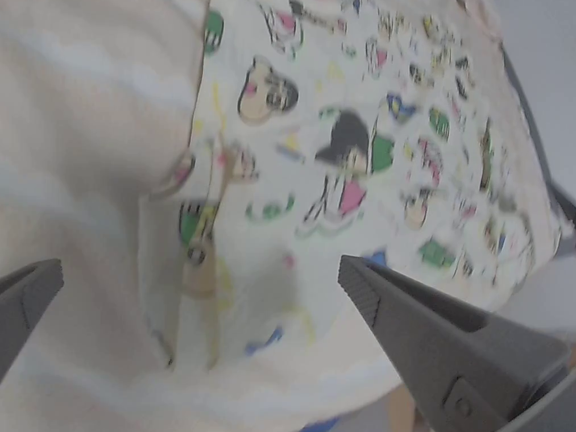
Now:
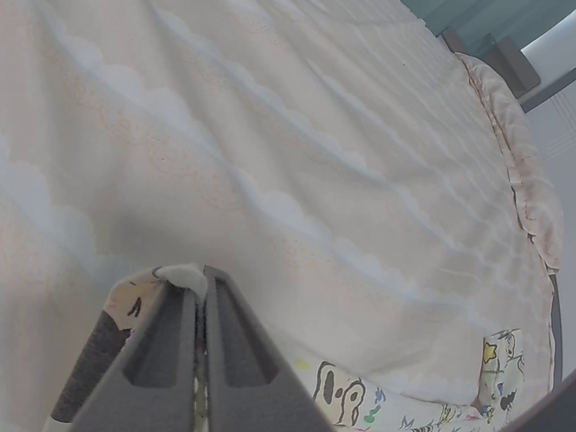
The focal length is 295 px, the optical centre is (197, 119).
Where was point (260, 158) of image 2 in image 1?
out of view
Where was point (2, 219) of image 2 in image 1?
out of view
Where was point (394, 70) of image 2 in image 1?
out of view
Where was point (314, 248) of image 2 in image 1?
out of view
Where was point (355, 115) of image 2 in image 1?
out of view
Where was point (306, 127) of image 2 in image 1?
out of view
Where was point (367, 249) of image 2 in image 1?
out of view
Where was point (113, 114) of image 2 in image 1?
out of view
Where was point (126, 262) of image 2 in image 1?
out of view
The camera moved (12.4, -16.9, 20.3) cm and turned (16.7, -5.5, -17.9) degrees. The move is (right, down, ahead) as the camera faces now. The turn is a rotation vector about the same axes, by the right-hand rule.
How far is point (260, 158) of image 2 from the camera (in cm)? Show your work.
Match in image 1: out of view, so can't triangulate
Depth ~ 16.6 cm
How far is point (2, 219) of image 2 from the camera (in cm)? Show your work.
Match in image 1: out of view, so can't triangulate
Depth ~ 9.4 cm
